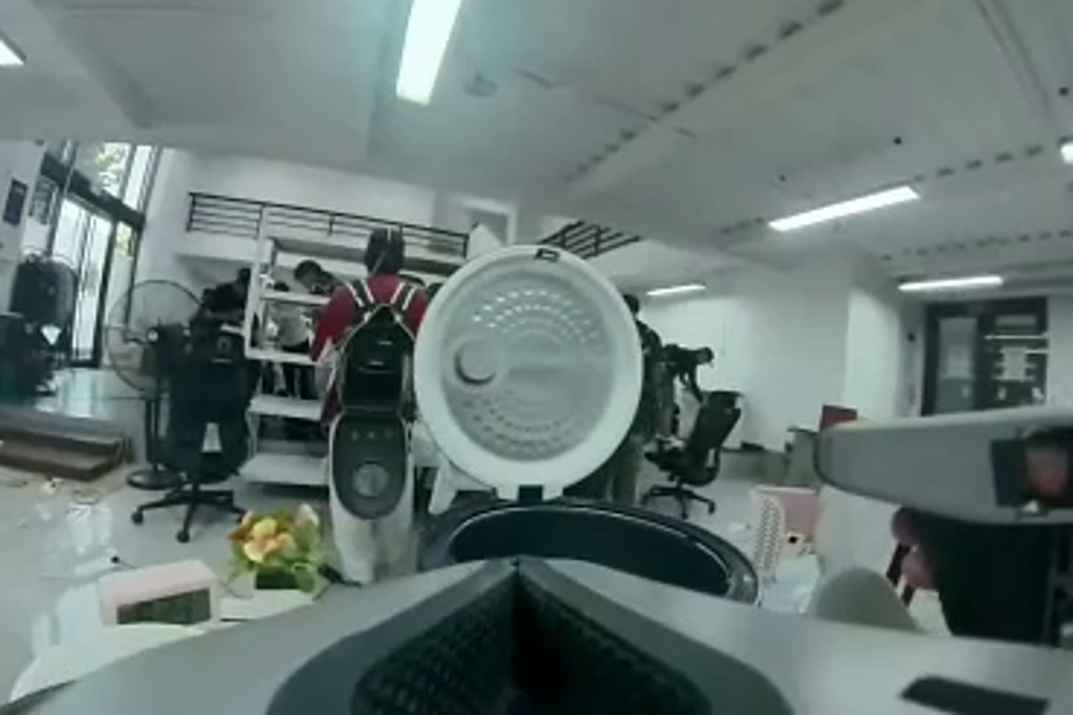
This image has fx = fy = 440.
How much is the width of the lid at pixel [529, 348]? 26.9cm
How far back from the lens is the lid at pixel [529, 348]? 48.5cm
